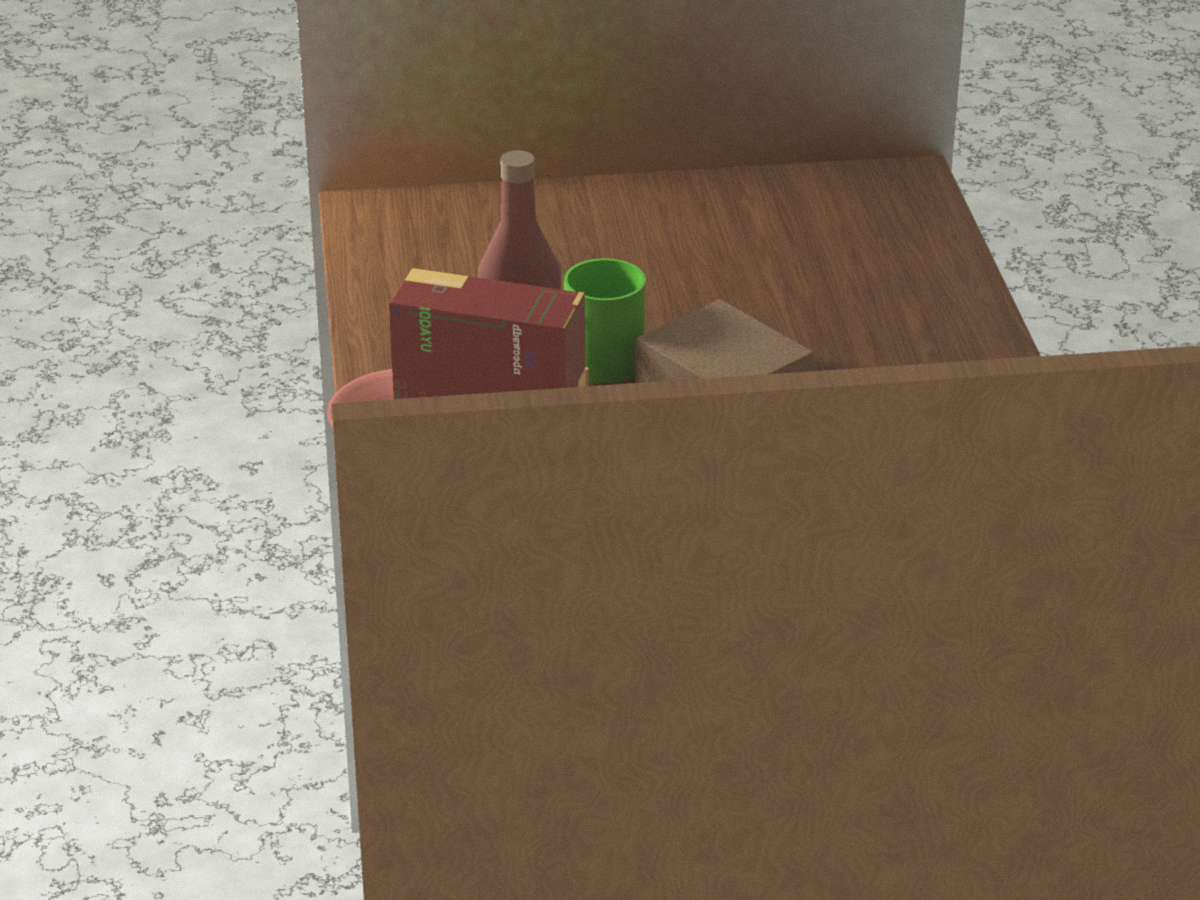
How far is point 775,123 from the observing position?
301.7 cm

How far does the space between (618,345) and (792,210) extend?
396mm

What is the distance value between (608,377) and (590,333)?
0.172ft

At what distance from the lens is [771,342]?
2.63 m

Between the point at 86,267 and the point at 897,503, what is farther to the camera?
the point at 86,267

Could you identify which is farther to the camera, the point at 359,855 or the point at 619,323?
the point at 359,855

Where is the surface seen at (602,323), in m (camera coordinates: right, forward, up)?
(0.002, 2.635, 0.122)

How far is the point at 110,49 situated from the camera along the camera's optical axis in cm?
542.3

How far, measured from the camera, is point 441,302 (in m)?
2.35

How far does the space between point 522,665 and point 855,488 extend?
10.32 inches

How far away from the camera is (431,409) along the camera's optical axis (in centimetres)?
176.4

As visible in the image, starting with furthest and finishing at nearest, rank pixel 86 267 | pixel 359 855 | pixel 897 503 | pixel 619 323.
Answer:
pixel 86 267 > pixel 359 855 > pixel 619 323 > pixel 897 503

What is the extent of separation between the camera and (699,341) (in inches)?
103.53

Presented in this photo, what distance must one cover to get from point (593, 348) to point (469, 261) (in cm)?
27.2

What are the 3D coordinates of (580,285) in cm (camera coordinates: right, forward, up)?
(-1.9, 268.9, 16.2)

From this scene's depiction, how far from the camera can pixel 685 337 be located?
2636 mm

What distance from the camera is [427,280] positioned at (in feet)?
7.82

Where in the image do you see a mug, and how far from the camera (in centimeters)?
(610, 315), 263.0 centimeters
